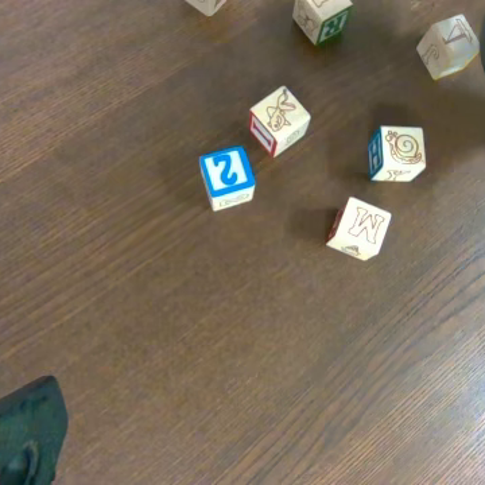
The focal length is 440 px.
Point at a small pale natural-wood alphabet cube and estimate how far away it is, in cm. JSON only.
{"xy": [360, 227], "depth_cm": 28.5}
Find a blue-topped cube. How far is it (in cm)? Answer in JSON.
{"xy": [225, 169], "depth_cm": 28.1}
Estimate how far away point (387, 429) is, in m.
0.290
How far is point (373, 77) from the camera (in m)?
0.344
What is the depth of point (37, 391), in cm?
8.4
